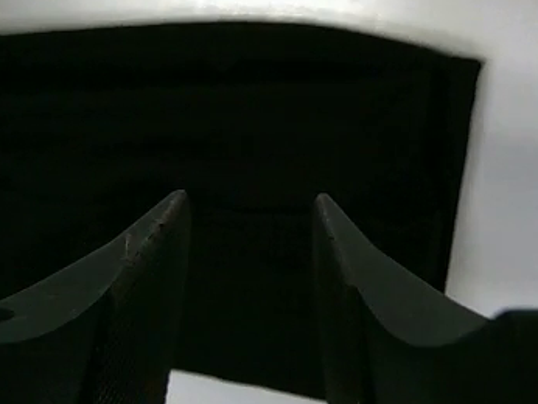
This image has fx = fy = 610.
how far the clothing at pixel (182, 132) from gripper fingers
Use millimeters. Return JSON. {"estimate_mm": 163}
